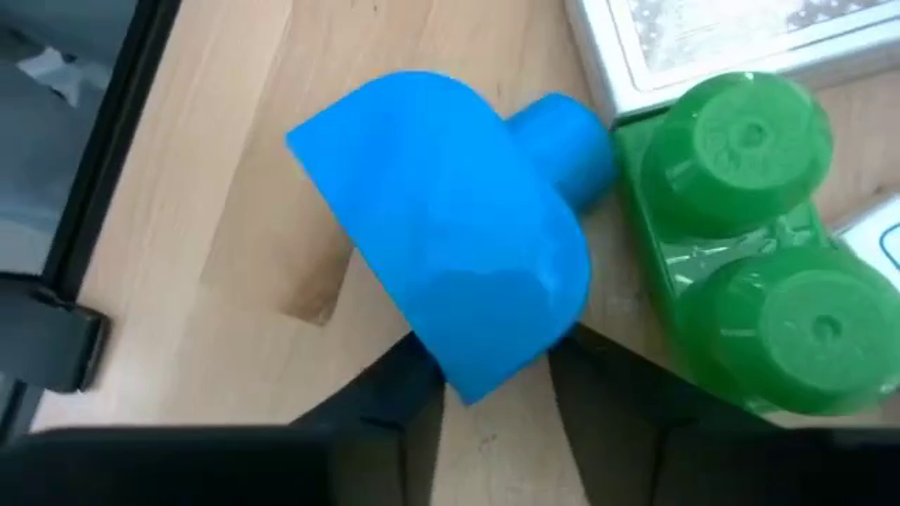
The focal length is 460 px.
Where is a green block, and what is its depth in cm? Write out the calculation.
Location: (779, 311)
Edge pixels: (690, 92), (821, 413)
Apparent span = √((821 − 690)² + (413 − 92)²) = 347 px
True span ≈ 5.6 cm
Distance from the camera = focal length × true span / apparent span = 460 × 5.6 / 347 = 7.4 cm
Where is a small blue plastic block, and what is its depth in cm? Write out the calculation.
Location: (454, 184)
Edge pixels: (402, 73), (572, 324)
Apparent span = √((572 − 402)² + (324 − 73)²) = 303 px
True span ≈ 5.4 cm
Distance from the camera = focal length × true span / apparent span = 460 × 5.4 / 303 = 8.2 cm
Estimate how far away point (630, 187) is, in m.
0.098
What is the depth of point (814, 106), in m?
0.073
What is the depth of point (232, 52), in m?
0.146
